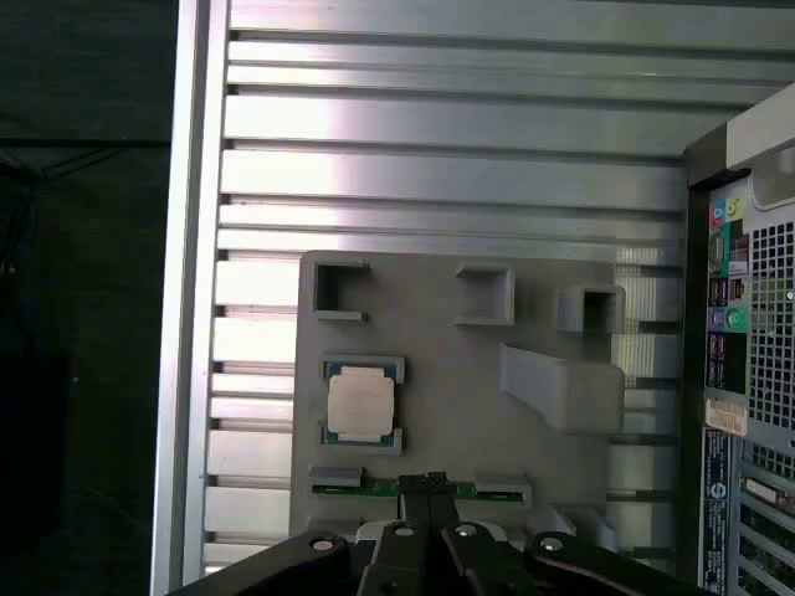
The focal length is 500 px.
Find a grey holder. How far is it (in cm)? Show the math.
Location: (578, 396)
Edge pixels: (553, 426), (566, 360)
Size in pixels = √((566 - 553)² + (426 - 360)²) = 67 px
Real size ≈ 2.8 cm
Depth = focal length × real size / size in pixels = 500 × 2.8 / 67 = 20.9 cm
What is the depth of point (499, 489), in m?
0.32
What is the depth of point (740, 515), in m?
0.32
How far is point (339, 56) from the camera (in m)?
0.35
